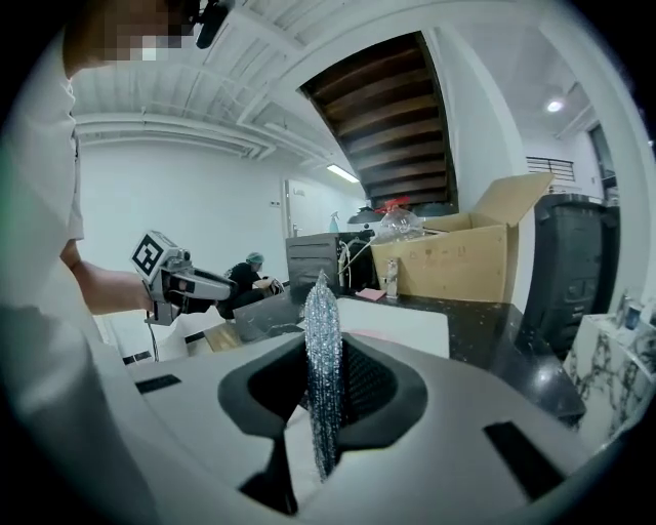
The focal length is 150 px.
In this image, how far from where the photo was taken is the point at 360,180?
87.03 inches

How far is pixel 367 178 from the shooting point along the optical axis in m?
2.16

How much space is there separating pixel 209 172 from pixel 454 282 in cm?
269.5

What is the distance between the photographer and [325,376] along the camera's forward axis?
7.6 centimetres

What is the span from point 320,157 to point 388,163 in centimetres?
133.5

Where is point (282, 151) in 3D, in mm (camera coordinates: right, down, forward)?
(-860, -1965, 2460)

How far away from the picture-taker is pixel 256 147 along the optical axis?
1.85 meters

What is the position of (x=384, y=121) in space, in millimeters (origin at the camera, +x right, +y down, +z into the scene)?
(613, -1503, 1322)

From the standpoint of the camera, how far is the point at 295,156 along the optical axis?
2.64 meters

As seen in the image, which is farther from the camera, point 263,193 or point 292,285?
point 263,193

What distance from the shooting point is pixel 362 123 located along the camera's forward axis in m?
1.41

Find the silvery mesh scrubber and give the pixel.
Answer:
(322, 359)

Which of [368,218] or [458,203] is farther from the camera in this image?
[458,203]

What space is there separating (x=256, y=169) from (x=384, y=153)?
1.96m

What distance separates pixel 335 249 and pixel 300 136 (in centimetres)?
198.9

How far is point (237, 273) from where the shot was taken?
1.56 metres

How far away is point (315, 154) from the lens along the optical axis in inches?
94.68

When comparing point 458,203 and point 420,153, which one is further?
point 458,203
